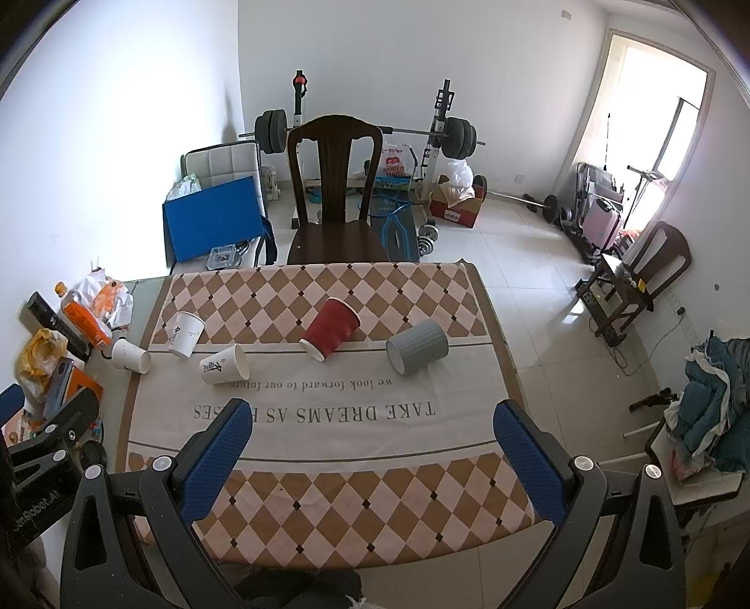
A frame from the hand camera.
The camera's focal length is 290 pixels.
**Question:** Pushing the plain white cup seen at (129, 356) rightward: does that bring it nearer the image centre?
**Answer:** yes

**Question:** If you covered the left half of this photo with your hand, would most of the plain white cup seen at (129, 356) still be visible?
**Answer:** no

